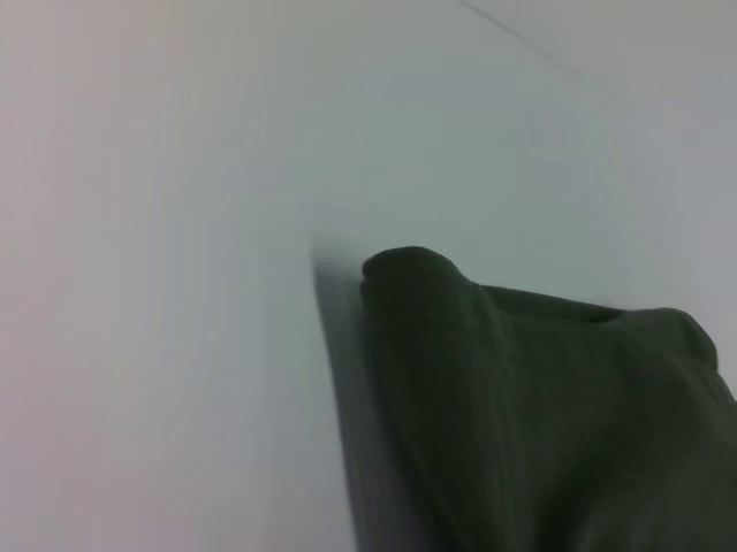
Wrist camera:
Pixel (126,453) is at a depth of 166 mm.
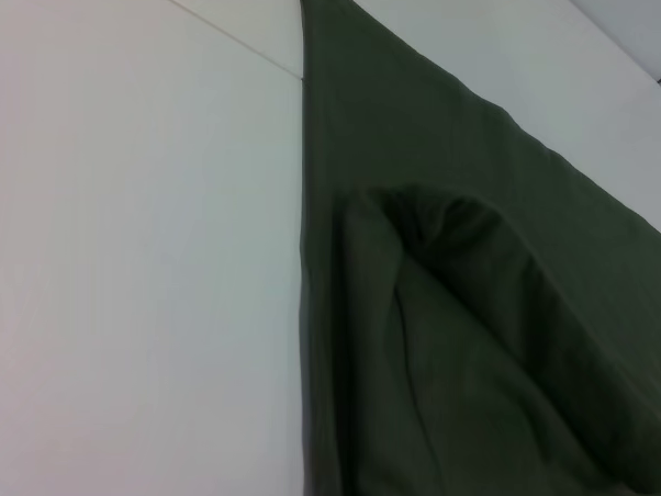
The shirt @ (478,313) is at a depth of 330 mm.
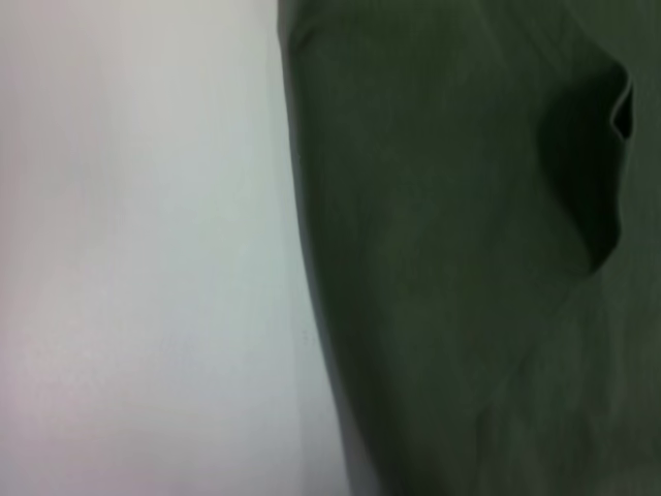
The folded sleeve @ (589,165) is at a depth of 234 mm.
